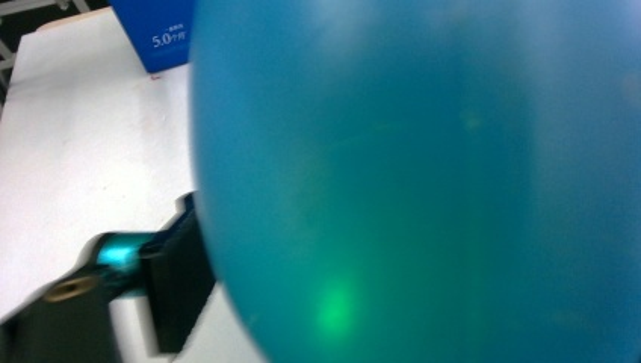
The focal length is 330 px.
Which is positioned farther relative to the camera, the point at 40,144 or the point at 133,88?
the point at 133,88

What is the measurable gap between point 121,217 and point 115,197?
2.1 centimetres

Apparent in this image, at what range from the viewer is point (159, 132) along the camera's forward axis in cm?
28.2

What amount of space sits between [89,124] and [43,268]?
0.478 ft

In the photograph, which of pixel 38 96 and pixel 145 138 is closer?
pixel 145 138

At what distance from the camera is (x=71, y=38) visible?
16.63 inches

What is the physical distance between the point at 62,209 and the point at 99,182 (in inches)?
1.16

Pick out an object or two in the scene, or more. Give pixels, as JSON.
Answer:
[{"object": "bottle", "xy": [422, 182]}]

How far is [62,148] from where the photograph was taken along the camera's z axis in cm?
27.9

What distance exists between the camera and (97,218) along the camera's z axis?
0.227 meters

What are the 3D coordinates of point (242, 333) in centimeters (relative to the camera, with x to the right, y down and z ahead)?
(-4.0, 8.0, 17.1)

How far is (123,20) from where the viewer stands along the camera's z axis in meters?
0.302

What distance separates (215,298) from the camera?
0.602 ft

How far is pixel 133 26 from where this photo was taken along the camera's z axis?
0.308m

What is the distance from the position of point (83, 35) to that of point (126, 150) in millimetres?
270

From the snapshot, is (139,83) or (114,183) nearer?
(114,183)

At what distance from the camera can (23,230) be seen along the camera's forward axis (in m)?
0.226

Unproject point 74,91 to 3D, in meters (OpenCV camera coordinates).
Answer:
(-0.253, -0.093, 0.337)
